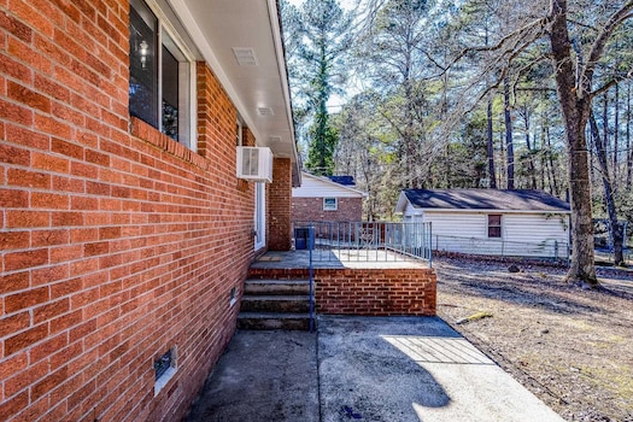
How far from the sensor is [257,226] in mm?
7446

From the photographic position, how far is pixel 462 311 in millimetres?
6034

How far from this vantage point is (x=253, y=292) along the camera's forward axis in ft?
17.2

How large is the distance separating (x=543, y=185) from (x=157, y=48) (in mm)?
29676

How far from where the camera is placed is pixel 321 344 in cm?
414

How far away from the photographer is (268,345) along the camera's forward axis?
13.6 feet

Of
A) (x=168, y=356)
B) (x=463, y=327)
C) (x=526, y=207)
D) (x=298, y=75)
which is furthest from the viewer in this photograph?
(x=298, y=75)

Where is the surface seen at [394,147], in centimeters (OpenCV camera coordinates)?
(535, -427, 2310)

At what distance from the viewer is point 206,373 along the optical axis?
3.27 m

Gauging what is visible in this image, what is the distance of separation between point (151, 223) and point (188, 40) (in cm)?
185

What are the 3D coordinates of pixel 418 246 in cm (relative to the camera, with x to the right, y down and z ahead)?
(204, 72, 664)

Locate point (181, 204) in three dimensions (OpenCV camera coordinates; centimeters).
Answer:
(-110, -5, 272)

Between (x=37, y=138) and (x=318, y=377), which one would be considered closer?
(x=37, y=138)

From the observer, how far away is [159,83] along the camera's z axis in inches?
110

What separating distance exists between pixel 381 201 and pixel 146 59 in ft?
80.5

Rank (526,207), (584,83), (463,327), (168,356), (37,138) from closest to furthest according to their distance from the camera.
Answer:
(37,138)
(168,356)
(463,327)
(584,83)
(526,207)

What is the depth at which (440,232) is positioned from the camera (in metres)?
16.9

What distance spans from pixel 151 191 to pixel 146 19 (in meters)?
1.37

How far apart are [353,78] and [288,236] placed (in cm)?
423

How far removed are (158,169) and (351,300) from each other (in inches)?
155

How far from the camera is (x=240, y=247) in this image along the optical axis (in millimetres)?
5098

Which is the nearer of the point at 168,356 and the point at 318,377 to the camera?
the point at 168,356

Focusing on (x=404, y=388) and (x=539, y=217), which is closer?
(x=404, y=388)
